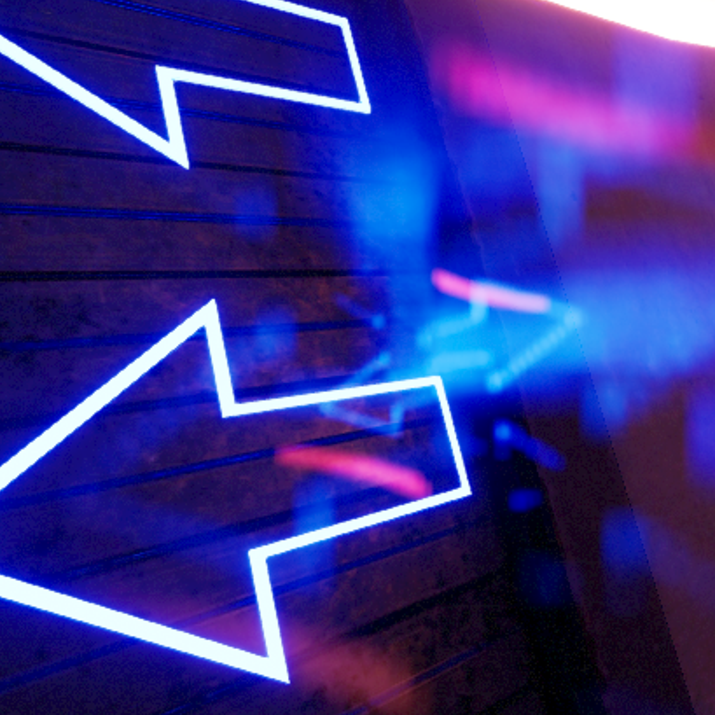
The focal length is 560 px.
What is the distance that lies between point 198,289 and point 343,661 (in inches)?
43.0

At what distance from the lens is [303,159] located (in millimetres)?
1948

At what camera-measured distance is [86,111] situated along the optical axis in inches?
66.2

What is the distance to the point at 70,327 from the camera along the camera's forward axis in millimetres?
1488

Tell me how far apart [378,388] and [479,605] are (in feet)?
2.47

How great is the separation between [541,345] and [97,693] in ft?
5.00

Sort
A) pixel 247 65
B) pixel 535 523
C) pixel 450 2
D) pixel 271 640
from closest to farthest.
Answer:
pixel 271 640 < pixel 535 523 < pixel 247 65 < pixel 450 2

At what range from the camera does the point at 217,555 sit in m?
1.46

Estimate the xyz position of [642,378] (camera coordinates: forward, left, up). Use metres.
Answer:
(3.13, -1.70, -0.13)

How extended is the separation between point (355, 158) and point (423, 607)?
1530 mm

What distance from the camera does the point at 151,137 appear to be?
173cm

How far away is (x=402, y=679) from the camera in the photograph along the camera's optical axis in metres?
1.54

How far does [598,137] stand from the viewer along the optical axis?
3639 mm

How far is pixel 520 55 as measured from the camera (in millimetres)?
3499

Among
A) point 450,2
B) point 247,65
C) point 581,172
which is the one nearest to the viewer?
point 247,65

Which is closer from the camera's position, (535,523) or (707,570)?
(535,523)

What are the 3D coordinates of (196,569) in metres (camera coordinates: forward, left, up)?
(1.43, 0.38, -0.52)

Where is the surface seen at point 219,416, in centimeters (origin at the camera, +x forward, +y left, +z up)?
(157, 36, -16)

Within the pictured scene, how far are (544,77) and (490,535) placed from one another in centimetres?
309

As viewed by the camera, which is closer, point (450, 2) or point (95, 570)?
point (95, 570)

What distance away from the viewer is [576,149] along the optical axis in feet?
11.5

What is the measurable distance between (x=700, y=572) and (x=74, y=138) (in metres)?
3.42

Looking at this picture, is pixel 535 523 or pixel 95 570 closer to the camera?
pixel 95 570
